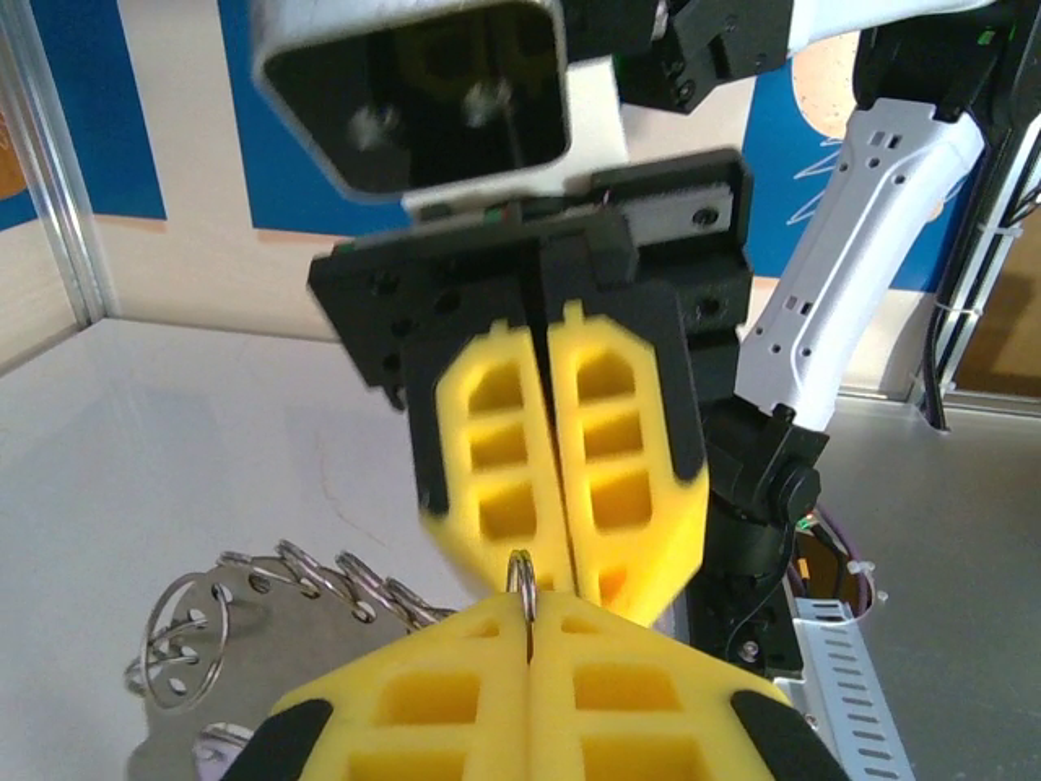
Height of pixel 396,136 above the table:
13.5 inches.
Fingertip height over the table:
11.2 inches.
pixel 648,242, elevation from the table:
12.5 inches.
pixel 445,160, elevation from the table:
13.4 inches.
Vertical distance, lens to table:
14.2 inches.
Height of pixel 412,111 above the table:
13.7 inches.
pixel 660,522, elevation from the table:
11.3 inches.
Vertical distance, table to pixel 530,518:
11.1 inches.
